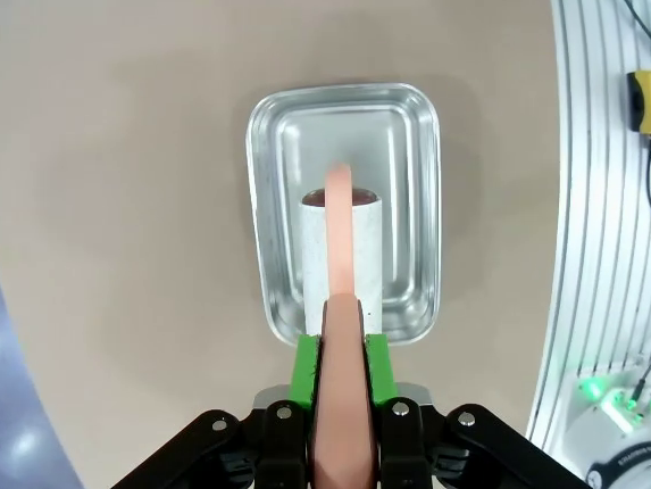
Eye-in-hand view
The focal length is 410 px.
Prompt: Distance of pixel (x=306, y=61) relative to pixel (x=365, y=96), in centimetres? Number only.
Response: 6.2

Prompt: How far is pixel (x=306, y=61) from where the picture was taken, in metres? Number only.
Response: 0.303

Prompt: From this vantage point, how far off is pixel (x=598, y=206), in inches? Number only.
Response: 17.8

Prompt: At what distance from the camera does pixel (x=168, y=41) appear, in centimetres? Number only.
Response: 30.4

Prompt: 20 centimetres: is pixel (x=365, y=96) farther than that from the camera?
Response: yes

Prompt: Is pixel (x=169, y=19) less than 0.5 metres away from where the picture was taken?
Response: yes

